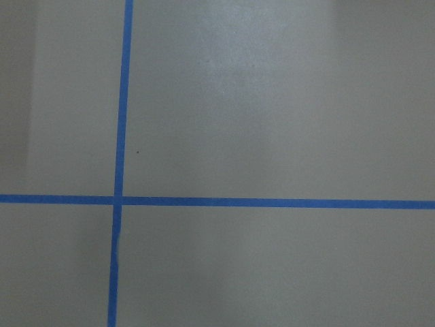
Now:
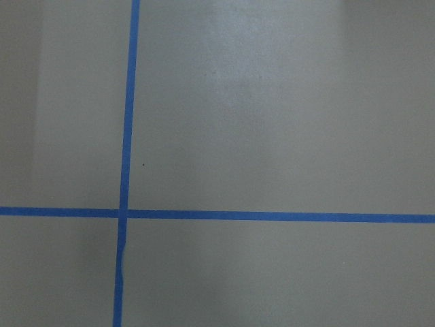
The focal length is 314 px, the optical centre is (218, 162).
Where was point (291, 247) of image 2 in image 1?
[284, 233]
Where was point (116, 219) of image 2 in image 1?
[111, 206]
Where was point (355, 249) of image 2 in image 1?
[347, 235]
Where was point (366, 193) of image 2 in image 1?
[358, 180]
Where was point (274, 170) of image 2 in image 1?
[267, 157]
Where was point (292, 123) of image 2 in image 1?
[285, 111]
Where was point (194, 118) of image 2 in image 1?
[187, 107]
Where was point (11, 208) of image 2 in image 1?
[7, 195]
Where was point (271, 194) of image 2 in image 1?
[264, 181]
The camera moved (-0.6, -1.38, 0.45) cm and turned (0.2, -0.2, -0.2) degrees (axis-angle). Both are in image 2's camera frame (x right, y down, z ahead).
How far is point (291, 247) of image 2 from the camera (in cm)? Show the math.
Match in image 1: (284, 233)
Lens distortion: small
With the camera's turn undone = (284, 233) rotated by (-0.2, 0.2, 0.2) degrees = (285, 234)
Shift in y = 234 - 247 = -13 px
Pixels from centre = 234 - 162 = 72 px
Depth = (focal length * move down - pixels from centre * move ahead) / shift = (314 * (-1.38) - 72 * 0.45) / (-13) = (-433.32 - 32.4) / (-13) = -465.72 / (-13) = 35.8 cm
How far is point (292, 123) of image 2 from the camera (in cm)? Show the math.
Match in image 1: (285, 111)
Lens distortion: small
With the camera's turn undone = (285, 111) rotated by (-0.2, 0.2, 0.2) degrees = (286, 112)
Shift in y = 112 - 123 = -11 px
Pixels from centre = 112 - 162 = -50 px
Depth = (focal length * move down - pixels from centre * move ahead) / shift = (314 * (-1.38) - (-50) * 0.45) / (-11) = (-433.32 - (-22.5)) / (-11) = -410.82 / (-11) = 37.3 cm
